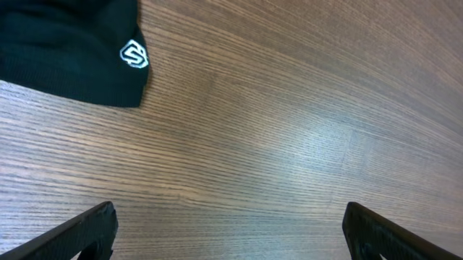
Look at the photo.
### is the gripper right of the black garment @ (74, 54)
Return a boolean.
true

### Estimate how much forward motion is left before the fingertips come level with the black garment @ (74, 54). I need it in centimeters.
6.0cm ahead.

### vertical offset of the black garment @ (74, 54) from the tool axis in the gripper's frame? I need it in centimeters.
You'd move 5.4cm up.

